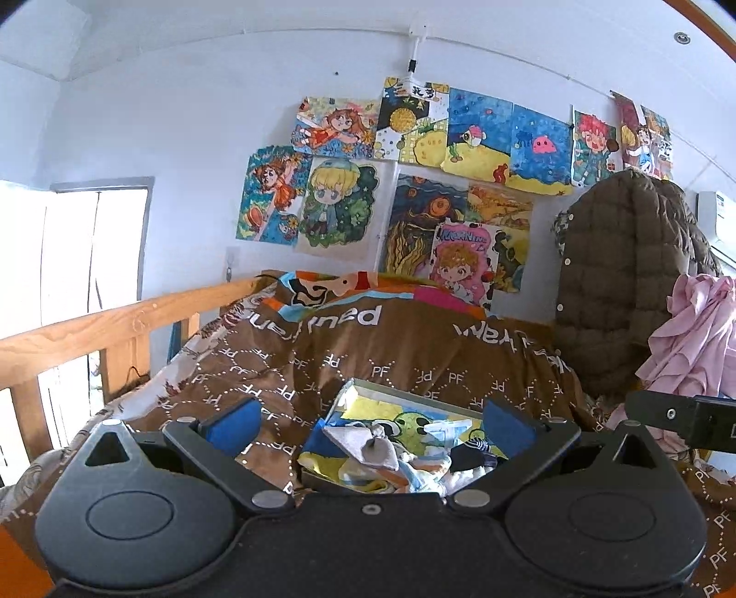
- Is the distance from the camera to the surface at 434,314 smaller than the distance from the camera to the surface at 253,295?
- yes
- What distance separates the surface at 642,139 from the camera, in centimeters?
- 100.6 cm
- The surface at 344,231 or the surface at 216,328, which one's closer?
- the surface at 216,328
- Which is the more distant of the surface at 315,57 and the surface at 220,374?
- the surface at 315,57
